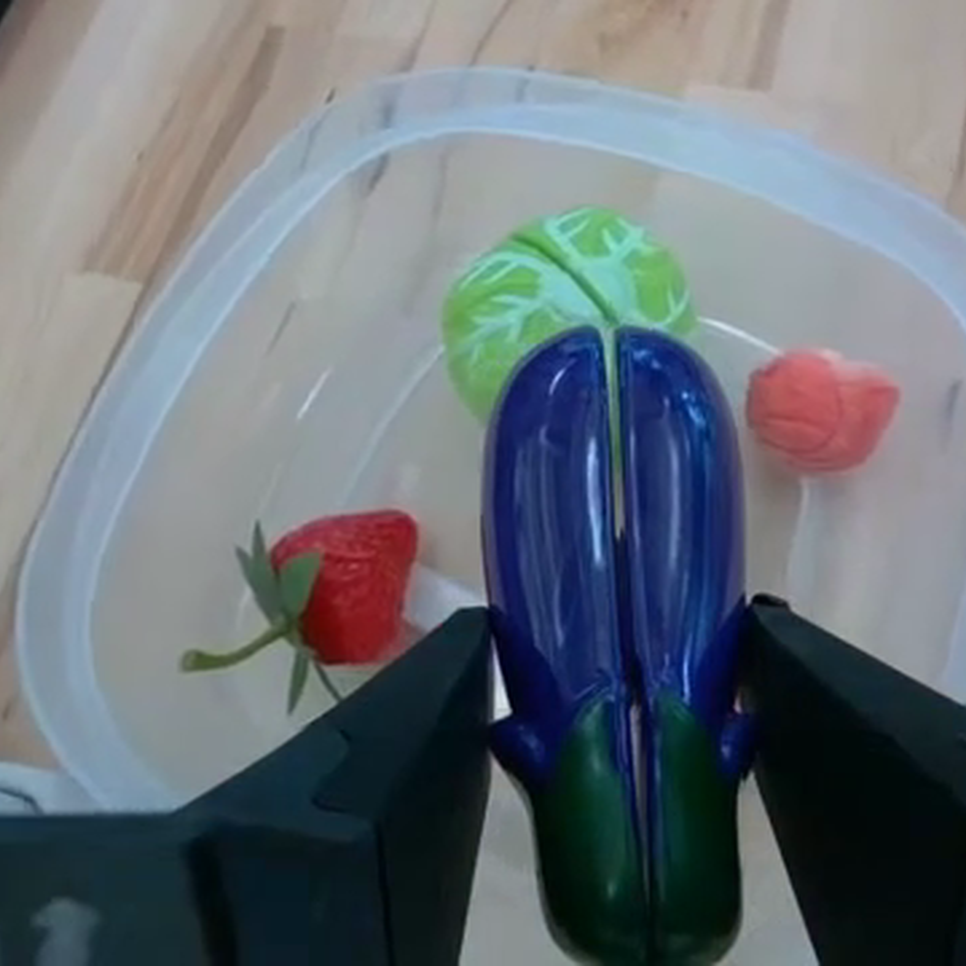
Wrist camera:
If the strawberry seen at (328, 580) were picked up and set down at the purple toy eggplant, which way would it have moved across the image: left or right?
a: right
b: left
a
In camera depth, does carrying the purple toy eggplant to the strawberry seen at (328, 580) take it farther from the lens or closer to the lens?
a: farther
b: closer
a
